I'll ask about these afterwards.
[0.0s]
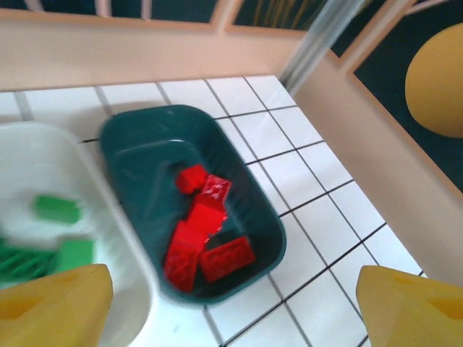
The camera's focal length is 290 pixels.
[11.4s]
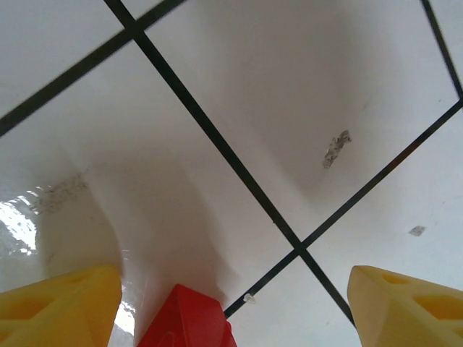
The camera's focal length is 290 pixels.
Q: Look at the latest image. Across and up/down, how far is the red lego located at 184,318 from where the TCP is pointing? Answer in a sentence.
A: The offset is 1.6 centimetres to the left and 0.9 centimetres down.
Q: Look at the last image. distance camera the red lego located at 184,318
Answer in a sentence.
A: It's roughly 9.1 centimetres from the lens.
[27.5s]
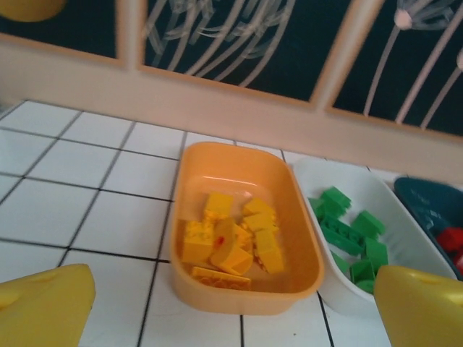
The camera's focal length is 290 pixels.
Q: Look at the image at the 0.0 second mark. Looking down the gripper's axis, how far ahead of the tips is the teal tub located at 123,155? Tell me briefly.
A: 28.2 centimetres in the pointing direction.
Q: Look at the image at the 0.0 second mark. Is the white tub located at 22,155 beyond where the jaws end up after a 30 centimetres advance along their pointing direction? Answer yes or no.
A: No.
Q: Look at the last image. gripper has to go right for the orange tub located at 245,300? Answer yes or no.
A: Yes.
